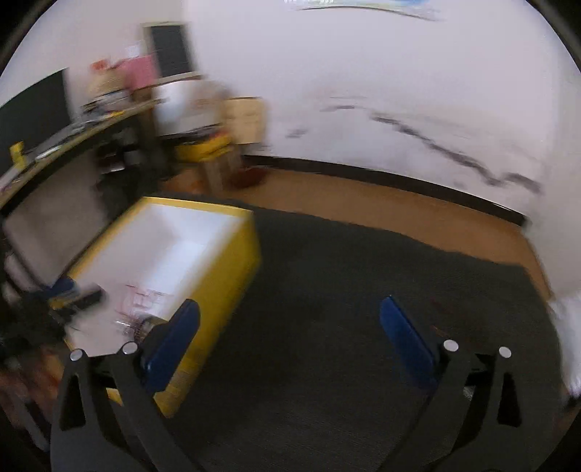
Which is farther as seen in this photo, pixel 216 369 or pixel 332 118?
pixel 332 118

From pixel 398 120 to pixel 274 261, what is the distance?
4.295 feet

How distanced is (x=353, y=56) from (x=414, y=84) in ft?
1.356

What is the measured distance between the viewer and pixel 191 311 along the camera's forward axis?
98 mm

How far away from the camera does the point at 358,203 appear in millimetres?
1321

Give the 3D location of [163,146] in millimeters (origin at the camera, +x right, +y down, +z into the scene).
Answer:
(-867, -613, 1224)

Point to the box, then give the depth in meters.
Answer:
(225, 287), 0.301 meters

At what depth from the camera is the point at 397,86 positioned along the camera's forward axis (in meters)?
1.016

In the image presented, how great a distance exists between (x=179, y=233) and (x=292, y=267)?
0.249m

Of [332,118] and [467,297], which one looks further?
[332,118]

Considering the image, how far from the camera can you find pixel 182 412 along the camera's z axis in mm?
191

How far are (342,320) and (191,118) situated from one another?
56.20 inches

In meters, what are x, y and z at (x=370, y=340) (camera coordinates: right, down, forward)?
(0.107, 0.141, 0.267)

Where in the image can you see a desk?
[72,130]

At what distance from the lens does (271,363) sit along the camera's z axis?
25.3cm

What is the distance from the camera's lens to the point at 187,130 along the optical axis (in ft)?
3.858

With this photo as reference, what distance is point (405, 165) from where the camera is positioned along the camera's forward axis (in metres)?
1.321

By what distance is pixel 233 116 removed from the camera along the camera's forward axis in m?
1.382

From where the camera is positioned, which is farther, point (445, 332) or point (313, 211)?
point (313, 211)

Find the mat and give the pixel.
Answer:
(345,290)
